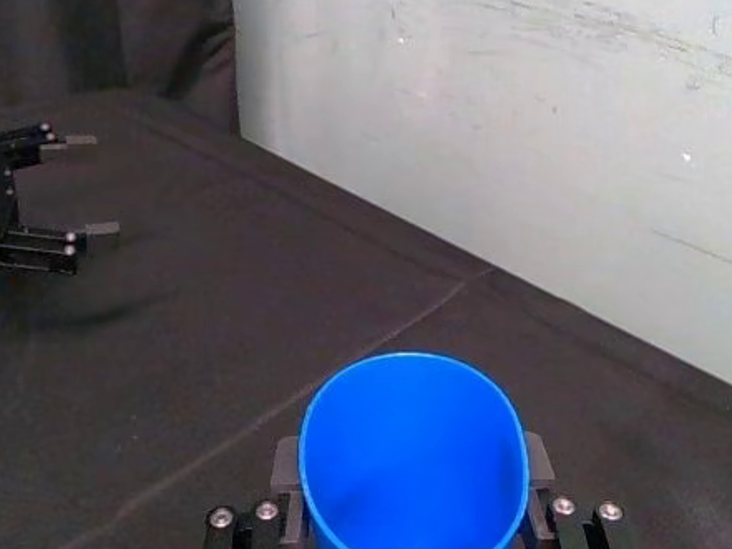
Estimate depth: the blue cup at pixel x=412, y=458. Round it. 19 centimeters
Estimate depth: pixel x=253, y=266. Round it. 51 centimeters
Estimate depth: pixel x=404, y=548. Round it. 21 centimeters
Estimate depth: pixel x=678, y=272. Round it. 69 centimeters
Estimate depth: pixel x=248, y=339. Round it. 44 centimeters
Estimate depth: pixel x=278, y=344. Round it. 44 centimeters
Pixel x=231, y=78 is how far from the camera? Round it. 98 centimeters
